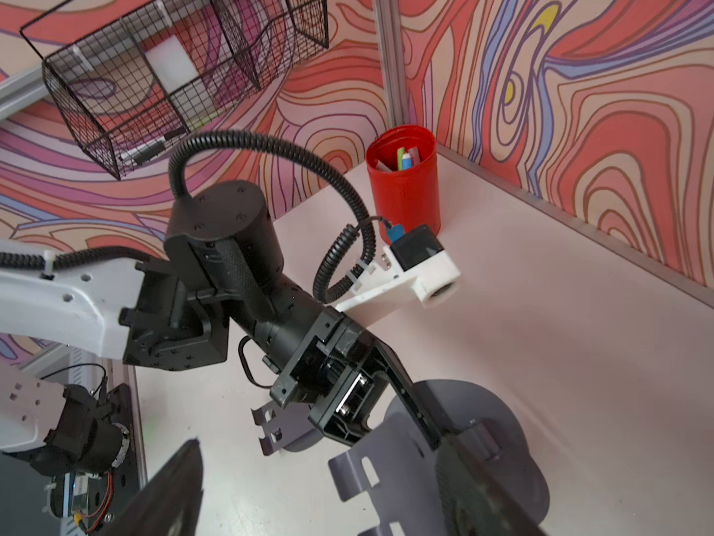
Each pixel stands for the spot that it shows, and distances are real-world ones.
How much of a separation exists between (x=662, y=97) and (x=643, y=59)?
0.044m

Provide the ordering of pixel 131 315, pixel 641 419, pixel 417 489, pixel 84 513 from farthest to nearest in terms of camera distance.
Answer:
1. pixel 84 513
2. pixel 641 419
3. pixel 131 315
4. pixel 417 489

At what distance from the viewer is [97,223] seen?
0.570 metres

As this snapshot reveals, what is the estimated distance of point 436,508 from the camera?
0.170 m

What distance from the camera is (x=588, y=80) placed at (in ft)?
1.496

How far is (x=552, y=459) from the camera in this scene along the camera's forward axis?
0.376m

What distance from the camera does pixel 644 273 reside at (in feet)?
1.566

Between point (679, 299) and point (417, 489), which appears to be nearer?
point (417, 489)

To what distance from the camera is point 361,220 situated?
234 millimetres

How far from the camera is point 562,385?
41.6 cm

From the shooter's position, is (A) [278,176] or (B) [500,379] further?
(A) [278,176]

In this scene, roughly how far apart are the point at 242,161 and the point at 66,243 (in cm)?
35.8

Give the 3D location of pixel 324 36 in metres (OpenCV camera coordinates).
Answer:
(-0.050, -0.317, 0.481)

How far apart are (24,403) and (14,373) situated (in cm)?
3.3

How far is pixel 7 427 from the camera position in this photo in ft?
1.017

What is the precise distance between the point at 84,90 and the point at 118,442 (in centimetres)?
48.9

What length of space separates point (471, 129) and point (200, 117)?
19.35 inches

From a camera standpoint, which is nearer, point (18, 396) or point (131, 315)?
point (131, 315)

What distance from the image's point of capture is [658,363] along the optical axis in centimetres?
41.2

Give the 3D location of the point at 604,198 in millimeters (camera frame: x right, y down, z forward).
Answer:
(355, -93, 518)

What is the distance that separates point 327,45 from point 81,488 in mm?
692

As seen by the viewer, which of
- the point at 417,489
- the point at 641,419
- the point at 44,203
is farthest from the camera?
the point at 44,203

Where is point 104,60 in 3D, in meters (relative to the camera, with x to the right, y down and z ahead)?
(-0.364, -0.279, 0.439)
